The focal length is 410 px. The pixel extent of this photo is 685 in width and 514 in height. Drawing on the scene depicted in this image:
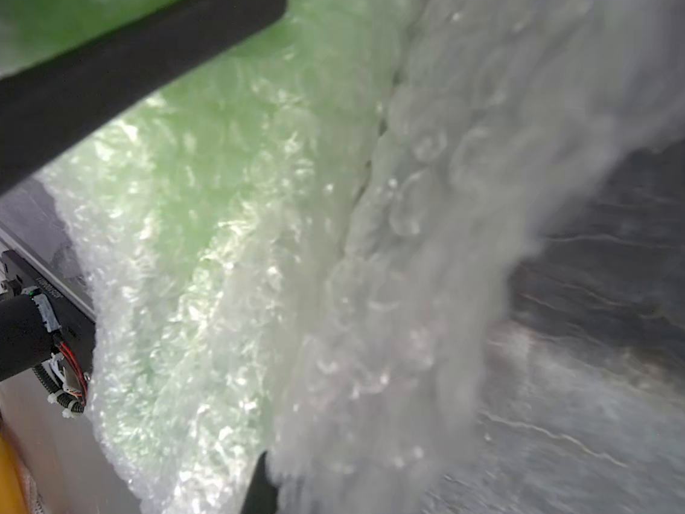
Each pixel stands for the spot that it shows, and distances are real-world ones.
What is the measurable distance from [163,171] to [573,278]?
106 mm

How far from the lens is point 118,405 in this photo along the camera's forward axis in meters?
0.115

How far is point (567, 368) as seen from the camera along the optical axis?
0.409 ft

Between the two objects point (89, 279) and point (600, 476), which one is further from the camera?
point (600, 476)

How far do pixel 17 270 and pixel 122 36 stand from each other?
0.409 metres

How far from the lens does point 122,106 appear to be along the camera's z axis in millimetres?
59

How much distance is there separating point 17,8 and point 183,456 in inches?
4.26

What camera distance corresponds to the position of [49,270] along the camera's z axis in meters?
0.322

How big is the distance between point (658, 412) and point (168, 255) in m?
0.128

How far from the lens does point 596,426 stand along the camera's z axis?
0.125 metres

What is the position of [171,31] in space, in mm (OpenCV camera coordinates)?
(-28, -35, 63)

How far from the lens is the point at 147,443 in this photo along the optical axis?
0.384 ft

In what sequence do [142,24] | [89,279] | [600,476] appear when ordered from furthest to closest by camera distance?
[600,476]
[89,279]
[142,24]

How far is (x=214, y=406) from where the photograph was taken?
0.107 metres

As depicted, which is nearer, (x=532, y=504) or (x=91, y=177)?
(x=91, y=177)

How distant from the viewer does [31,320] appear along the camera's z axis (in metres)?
0.319

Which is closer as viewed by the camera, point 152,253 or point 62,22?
point 62,22

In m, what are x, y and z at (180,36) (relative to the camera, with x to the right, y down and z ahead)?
(-0.027, -0.035, 0.064)

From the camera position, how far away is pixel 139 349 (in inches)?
4.18

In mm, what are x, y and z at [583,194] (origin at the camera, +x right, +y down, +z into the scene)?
(57, -15, 110)

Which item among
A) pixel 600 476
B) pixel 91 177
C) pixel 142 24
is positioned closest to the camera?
pixel 142 24

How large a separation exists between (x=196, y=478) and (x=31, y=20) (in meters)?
0.111
